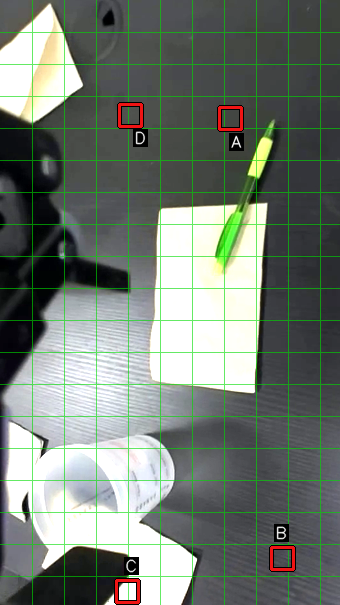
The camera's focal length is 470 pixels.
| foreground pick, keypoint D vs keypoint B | keypoint B |
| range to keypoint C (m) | 0.45 |
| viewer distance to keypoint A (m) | 0.44 |
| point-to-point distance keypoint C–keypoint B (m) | 0.17 |
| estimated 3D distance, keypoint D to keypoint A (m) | 0.11 |
